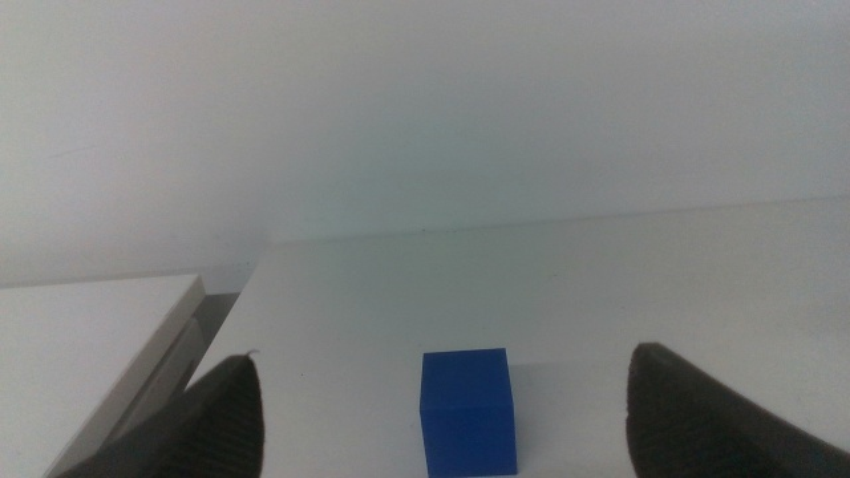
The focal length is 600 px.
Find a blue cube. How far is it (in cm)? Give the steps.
Position in the image: (466, 410)
Edges: (420, 416), (513, 411)
Size in pixels = √((513 − 420)² + (416 − 411)²) = 93 px
True size ≈ 4.8 cm
Distance = focal length × true size ÷ size in pixels = 600 × 4.8 ÷ 93 = 31.0 cm
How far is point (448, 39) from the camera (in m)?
0.547
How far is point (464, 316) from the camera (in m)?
0.486
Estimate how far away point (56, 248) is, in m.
0.653
